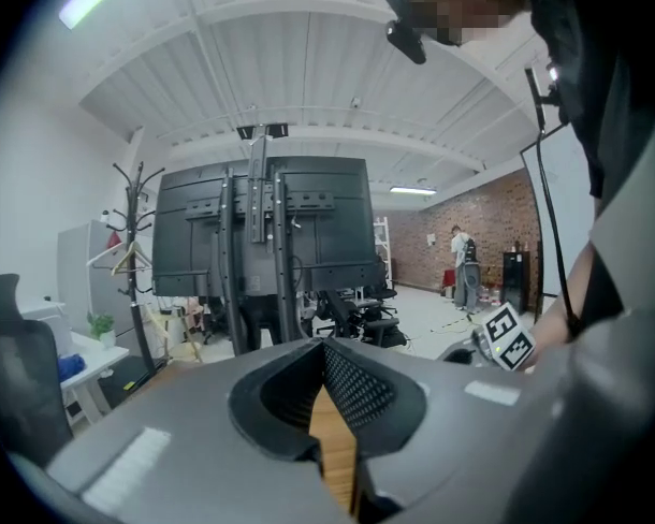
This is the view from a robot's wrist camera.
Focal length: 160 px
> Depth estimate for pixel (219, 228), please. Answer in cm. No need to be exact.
55 cm
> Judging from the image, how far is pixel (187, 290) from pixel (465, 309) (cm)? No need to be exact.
402 cm
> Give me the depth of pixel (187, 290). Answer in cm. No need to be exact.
60 cm
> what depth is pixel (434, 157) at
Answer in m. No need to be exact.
2.24 m
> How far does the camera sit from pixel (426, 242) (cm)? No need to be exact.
411 cm
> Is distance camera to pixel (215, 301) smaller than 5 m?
yes
